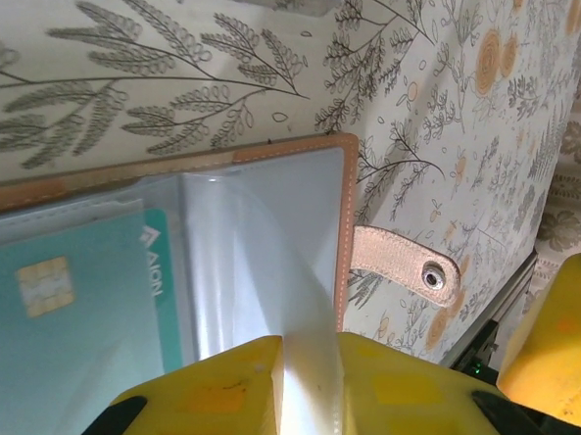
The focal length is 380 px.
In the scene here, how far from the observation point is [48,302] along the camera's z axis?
2.99 inches

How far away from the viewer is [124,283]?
8.7 centimetres

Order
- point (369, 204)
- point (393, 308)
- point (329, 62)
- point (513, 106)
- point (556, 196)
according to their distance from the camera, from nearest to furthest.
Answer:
point (329, 62), point (369, 204), point (393, 308), point (513, 106), point (556, 196)

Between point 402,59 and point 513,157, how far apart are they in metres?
0.237

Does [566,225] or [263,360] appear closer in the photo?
[263,360]

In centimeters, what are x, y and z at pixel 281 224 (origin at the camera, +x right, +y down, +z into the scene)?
(-0.3, 0.2, 12.3)

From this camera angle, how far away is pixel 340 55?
0.134m

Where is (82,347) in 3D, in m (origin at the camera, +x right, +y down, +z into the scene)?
(-0.045, 0.028, 0.083)

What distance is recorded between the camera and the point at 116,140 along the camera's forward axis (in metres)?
0.088

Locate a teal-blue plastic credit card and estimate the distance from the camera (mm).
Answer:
(74, 312), 80 mm

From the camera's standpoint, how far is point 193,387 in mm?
70

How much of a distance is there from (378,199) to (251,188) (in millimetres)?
89

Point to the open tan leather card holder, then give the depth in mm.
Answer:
(347, 223), 155 mm

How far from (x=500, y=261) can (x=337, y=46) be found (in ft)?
1.237

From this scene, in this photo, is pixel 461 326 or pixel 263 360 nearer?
pixel 263 360

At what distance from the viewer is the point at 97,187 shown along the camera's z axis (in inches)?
3.36

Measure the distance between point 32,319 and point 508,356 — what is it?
0.101 metres

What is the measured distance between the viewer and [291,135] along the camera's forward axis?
128 mm

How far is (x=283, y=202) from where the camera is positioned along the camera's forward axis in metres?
0.122
